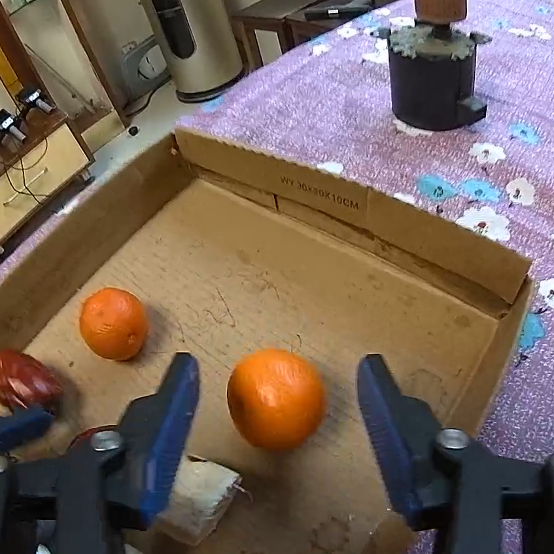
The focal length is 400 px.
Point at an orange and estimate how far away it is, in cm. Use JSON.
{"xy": [277, 398], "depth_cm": 11.9}
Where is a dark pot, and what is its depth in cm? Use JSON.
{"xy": [435, 78], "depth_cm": 20.8}
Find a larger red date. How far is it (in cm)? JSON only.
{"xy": [20, 379], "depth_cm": 15.0}
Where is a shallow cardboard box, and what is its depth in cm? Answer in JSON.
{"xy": [449, 241], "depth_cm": 14.5}
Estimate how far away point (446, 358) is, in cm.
14.9
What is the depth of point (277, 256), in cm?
19.5
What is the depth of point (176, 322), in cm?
18.3
